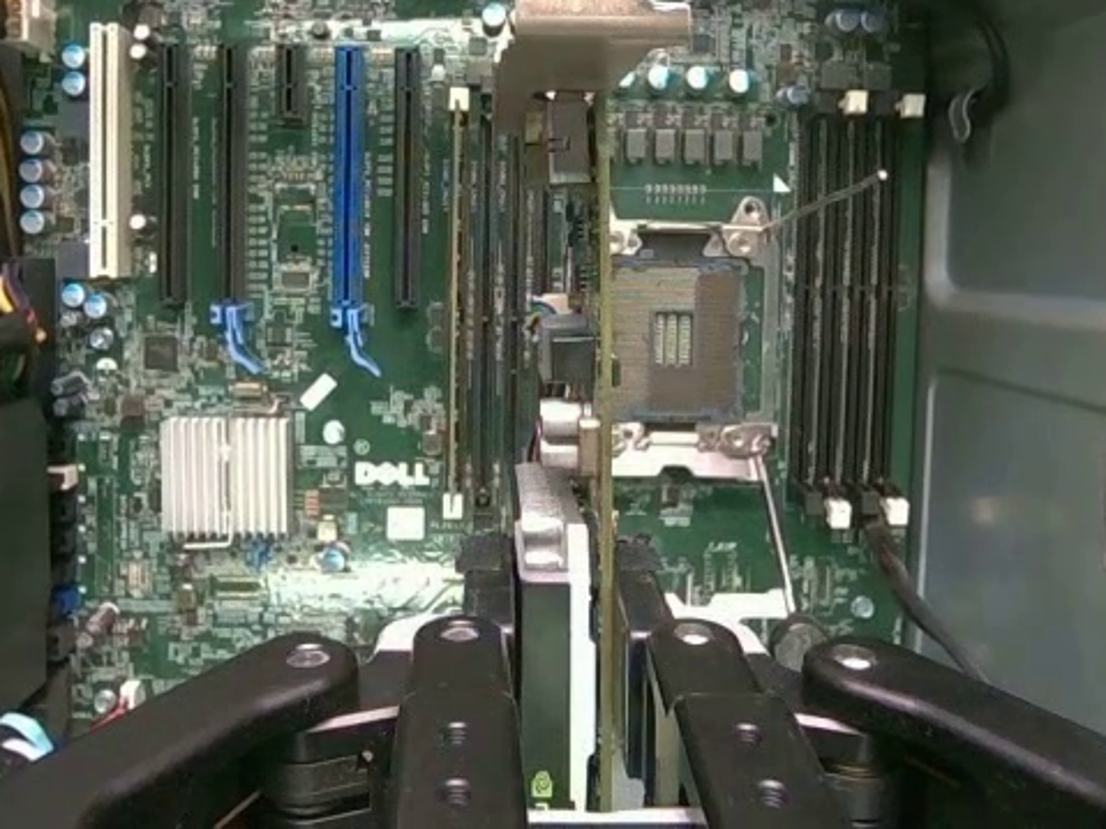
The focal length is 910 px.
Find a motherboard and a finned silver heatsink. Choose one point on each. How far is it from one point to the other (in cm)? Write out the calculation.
Motherboard: pixel (319, 280), depth: about 32.2 cm
Finned silver heatsink: pixel (222, 465), depth: about 31.8 cm
Difference across the image: about 7.3 cm
Depth difference = 32.2 - 31.8 = 0.4 cm
Total distance = sqrt(difference across the image^2 + depth difference^2) = sqrt(7.3^2 + 0.4^2) = 7.3 cm
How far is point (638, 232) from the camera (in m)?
0.32
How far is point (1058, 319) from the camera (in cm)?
25.7
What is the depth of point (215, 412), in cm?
32.2
